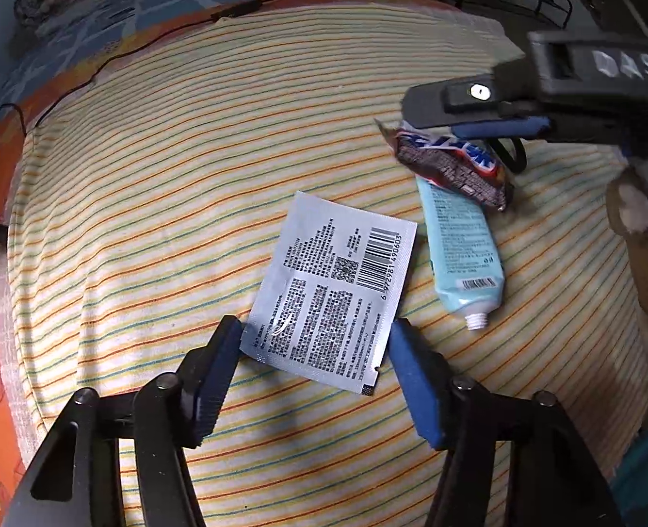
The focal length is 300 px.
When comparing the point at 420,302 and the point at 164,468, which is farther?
the point at 420,302

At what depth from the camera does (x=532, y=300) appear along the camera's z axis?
0.130 meters

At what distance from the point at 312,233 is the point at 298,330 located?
0.145ft

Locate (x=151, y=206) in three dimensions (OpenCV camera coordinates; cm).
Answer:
(-9.0, -2.9, 13.5)

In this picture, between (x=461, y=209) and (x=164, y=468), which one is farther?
(x=461, y=209)

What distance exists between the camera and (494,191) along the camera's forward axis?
11.8 cm

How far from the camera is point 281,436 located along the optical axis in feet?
0.339

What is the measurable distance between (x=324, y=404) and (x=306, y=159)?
119 mm

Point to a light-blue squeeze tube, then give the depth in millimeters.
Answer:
(461, 242), 125 millimeters

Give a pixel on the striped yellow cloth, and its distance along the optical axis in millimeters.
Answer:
[190, 159], 147 millimeters

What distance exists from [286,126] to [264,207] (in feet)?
0.189

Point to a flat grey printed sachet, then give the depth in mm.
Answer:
(335, 290), 126 mm

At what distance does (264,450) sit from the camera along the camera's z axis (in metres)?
0.100

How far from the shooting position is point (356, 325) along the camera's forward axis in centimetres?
12.1

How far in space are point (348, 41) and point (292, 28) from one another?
5.3 centimetres

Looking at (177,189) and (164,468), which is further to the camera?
(177,189)

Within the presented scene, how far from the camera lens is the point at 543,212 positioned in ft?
0.504

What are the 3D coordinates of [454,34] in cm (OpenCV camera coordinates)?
(15.4, -26.0, 24.4)

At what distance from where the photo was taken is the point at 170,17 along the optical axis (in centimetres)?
31.6

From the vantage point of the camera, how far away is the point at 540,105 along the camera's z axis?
7.2 cm
